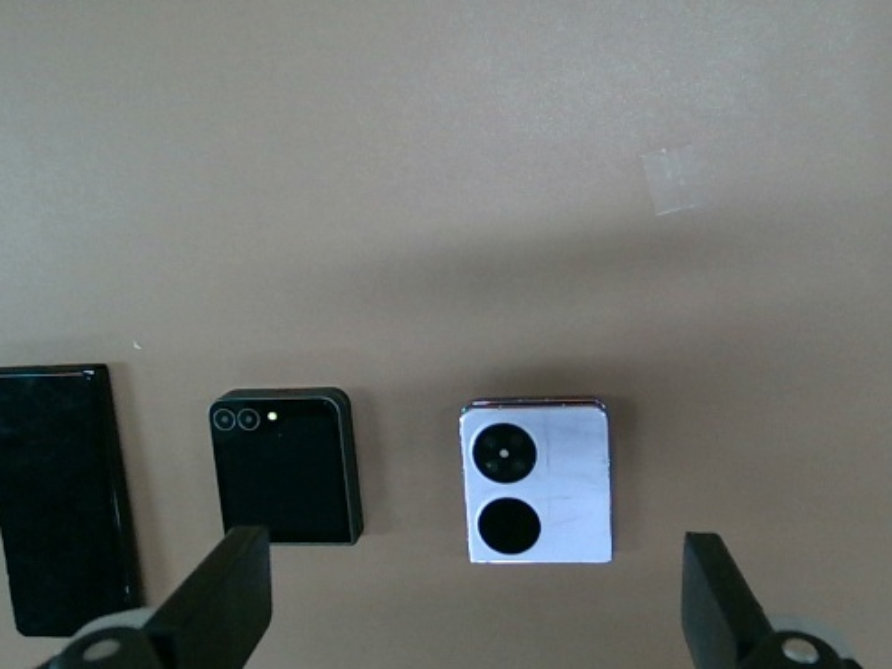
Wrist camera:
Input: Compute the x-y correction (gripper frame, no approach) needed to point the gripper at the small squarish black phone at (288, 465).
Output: 11.2 cm left, then 5.0 cm down
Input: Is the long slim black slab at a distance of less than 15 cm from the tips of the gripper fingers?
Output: nope
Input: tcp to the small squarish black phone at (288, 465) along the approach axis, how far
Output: approximately 19.5 cm
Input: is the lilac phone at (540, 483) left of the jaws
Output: nope
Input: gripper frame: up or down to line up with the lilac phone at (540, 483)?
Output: down
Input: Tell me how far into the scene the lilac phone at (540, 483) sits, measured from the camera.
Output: approximately 35.1 cm
